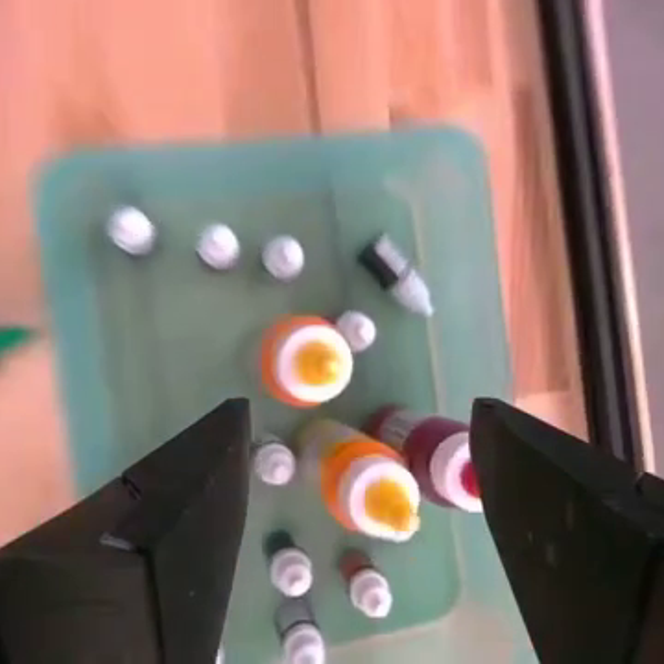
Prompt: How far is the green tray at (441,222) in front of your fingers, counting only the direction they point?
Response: 22.4 centimetres

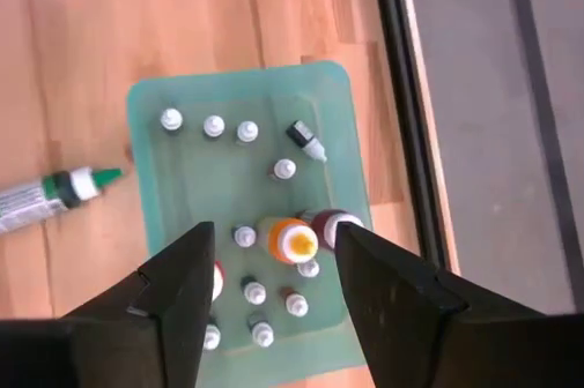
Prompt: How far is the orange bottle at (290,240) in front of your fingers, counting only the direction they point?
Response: 14.3 centimetres

